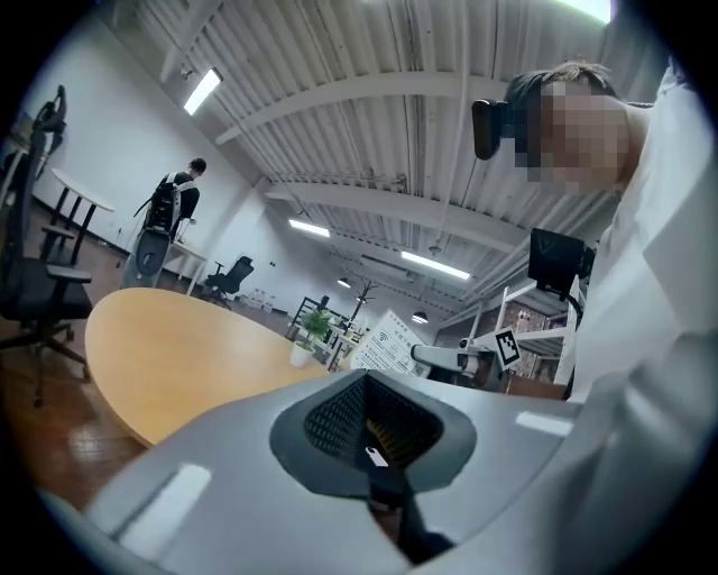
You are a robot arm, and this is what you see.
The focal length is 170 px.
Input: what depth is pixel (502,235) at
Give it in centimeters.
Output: Around 178.2 centimeters.
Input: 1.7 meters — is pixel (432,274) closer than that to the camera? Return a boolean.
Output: false
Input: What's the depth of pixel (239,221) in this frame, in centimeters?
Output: Somewhere near 324.2 centimeters.
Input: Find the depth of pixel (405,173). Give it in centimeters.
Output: Its depth is about 199.3 centimeters.
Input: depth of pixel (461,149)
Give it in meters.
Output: Looks like 1.325 meters.
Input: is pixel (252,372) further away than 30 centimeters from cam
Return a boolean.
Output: true
